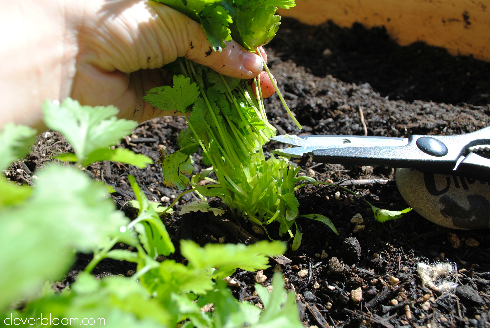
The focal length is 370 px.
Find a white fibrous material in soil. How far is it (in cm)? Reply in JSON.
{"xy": [435, 275], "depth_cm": 19.3}
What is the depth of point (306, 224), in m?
0.225
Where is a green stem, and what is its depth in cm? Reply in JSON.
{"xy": [279, 93], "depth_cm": 21.8}
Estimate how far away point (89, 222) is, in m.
0.102
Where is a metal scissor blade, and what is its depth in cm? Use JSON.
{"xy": [338, 140], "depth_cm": 21.9}
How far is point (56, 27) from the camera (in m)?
0.177
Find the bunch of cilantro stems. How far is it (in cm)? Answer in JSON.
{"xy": [228, 146], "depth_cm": 20.4}
